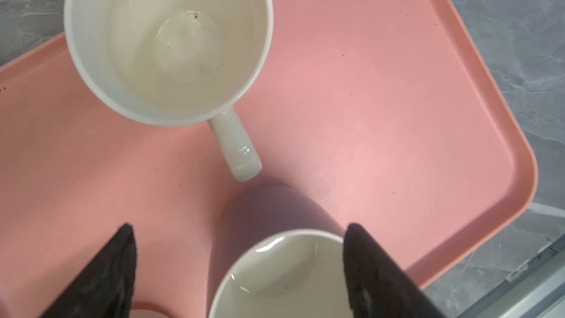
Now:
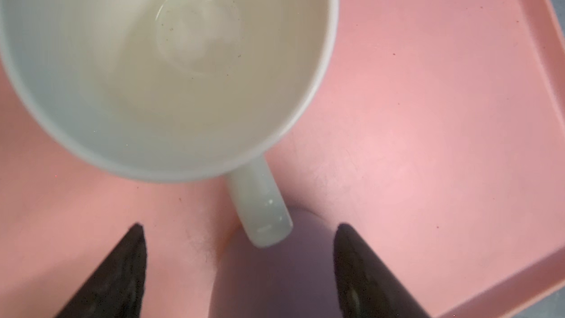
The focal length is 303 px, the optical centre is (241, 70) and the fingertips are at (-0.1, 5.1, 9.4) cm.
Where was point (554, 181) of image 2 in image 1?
[481, 148]
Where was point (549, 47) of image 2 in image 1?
[461, 41]
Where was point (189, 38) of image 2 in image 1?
[183, 53]
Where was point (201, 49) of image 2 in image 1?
[192, 61]
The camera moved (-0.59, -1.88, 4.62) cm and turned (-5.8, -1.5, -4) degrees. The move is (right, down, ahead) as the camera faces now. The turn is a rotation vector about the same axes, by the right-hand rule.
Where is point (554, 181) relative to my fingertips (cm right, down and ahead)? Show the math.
In image 1: (481, 148)
Lens distortion: small
With the camera's turn undone = (481, 148) rotated by (5.8, 1.5, 4) degrees = (483, 134)
Parallax in x = 483 − 554 = -71 px
Pixels from centre = 483 − 241 = 242 px
Depth = (focal length × move right − pixels from centre × move ahead) / parallax = (303 × (-0.59) − 242 × 4.62) / (-71) = (-178.77 − 1118.04) / (-71) = -1296.81 / (-71) = 18.3 cm
Right of the camera ≈ 19.0 cm
Down from the camera ≈ 6.3 cm
From the fingertips = (right, down, depth) − fingertips = (19.0, 6.3, 18.3) − (-0.1, 5.1, 9.4) = (19.1, 1.2, 8.9) cm
Between the fingers? no
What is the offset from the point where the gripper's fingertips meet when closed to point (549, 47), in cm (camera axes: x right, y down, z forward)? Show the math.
In image 1: (461, 41)
Lens distortion: small
With the camera's turn undone = (461, 41) rotated by (5.8, 1.5, 4) degrees = (479, 25)
Parallax in x = 479 − 549 = -70 px
Pixels from centre = 479 − 241 = 238 px
Depth = (focal length × move right − pixels from centre × move ahead) / parallax = (303 × (-0.59) − 238 × 4.62) / (-70) = (-178.77 − 1099.56) / (-70) = -1278.33 / (-70) = 18.3 cm
Right of the camera = (x − centre x) × depth / focal length = (549 − 241) × 18.3 / 303 = 18.6 cm
Down from the camera = (y − centre y) × depth / focal length = (47 − 70) × 18.3 / 303 = -1.4 cm
From the fingertips = (right, down, depth) − fingertips = (18.6, -1.4, 18.3) − (-0.1, 5.1, 9.4) = (18.7, -6.5, 8.9) cm
Between the fingers? no
